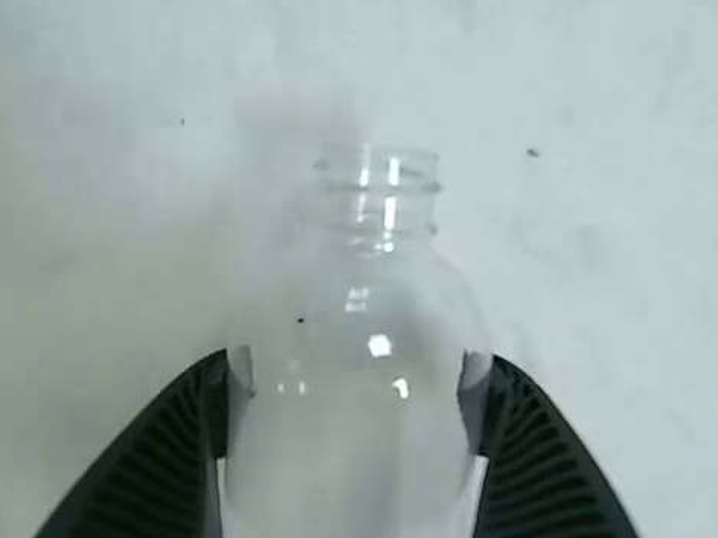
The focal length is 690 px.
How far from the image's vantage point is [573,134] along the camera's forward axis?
0.13 m

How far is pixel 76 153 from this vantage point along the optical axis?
4.94 inches

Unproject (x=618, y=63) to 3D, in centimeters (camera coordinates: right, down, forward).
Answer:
(4.6, -3.6, 12.5)

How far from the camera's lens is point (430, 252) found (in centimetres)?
12.9

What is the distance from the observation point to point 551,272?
133 millimetres

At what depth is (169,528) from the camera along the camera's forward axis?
8.9 centimetres

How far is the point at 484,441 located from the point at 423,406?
0.67 inches

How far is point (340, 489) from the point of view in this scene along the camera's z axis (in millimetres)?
134

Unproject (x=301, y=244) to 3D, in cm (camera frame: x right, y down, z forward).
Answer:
(-1.1, -0.5, 12.8)

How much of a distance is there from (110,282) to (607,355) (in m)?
0.10

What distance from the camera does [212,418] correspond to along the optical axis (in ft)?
0.38

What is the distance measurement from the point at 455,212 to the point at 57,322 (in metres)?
0.08

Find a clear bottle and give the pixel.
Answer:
[363,374]

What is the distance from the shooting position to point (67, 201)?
127mm

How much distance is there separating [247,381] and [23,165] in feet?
0.19
